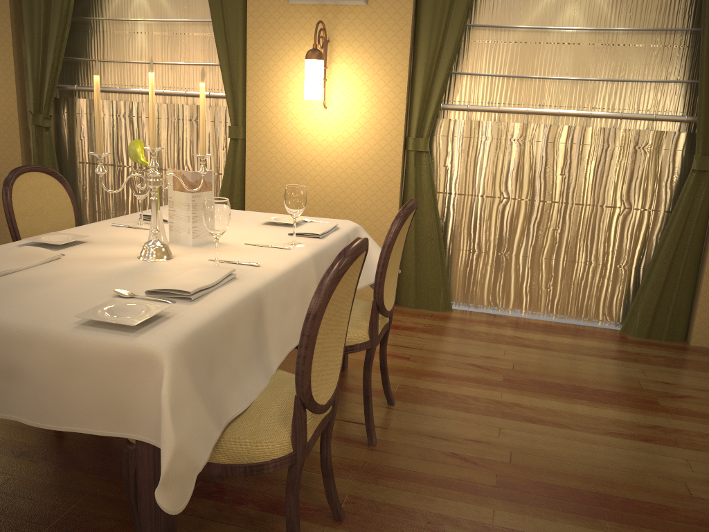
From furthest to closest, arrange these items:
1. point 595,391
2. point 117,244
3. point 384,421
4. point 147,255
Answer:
point 595,391 > point 384,421 > point 117,244 > point 147,255

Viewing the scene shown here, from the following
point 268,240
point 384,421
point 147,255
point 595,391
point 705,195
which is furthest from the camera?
point 705,195

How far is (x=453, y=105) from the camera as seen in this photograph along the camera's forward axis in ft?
12.9

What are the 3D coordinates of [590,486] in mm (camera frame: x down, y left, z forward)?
(797, -855, 2219)

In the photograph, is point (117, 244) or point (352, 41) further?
point (352, 41)

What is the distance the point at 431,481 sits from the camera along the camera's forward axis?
7.22 ft

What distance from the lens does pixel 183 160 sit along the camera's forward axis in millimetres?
4517

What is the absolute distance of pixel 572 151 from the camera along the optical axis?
12.6 feet

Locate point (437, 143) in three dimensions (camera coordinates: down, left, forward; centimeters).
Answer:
(-80, -55, 403)

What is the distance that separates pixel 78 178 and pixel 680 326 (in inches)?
173

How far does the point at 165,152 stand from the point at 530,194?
8.60 feet

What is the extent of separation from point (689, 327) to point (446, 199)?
1.69 m

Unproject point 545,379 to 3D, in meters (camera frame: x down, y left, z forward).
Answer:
(0.58, -0.97, 3.12)

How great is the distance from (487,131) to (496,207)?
49 centimetres

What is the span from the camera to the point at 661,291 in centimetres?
372

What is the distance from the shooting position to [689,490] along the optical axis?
2228 mm

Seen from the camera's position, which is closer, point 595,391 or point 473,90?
point 595,391

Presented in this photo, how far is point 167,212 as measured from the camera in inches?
111

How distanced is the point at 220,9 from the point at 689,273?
339 cm

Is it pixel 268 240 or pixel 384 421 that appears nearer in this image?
pixel 268 240

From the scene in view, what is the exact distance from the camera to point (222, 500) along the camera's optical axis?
203 centimetres

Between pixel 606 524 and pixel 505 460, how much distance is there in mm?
434

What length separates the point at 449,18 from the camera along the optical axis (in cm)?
370
